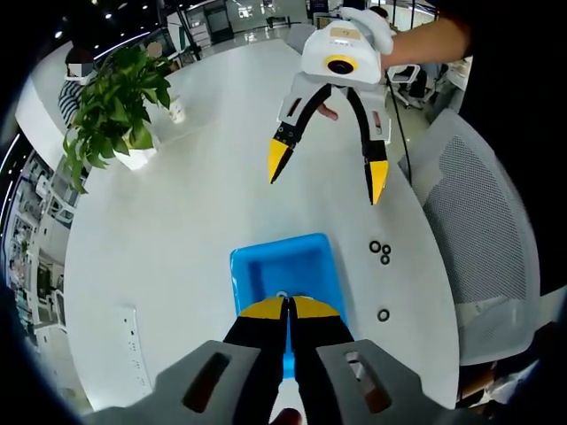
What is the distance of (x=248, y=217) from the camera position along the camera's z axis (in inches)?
11.84

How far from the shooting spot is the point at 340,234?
27.1 cm

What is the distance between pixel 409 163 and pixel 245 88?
555 mm

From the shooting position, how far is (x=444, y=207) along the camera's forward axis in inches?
9.78

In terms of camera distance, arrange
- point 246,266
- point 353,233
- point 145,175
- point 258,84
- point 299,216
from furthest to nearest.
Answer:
point 258,84
point 145,175
point 299,216
point 353,233
point 246,266

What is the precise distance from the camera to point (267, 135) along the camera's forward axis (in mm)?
387

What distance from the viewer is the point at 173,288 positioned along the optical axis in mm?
256

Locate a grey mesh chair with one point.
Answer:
(478, 230)

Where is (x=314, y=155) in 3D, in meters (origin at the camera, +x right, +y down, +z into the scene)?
(0.053, -0.110, 0.345)

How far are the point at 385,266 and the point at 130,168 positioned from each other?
68.3 centimetres

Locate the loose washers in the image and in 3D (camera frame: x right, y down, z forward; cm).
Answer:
(384, 253), at (14.5, 6.1, 24.8)

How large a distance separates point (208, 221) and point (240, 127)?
0.829 ft

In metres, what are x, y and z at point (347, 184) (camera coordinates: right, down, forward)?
(0.104, -0.048, 0.308)

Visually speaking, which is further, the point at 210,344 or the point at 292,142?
the point at 292,142

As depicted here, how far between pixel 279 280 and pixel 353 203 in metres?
0.167

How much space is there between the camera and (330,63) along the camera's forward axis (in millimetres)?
116

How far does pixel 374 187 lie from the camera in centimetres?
18.1

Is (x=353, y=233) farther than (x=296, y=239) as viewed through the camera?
Yes

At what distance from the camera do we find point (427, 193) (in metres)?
0.280
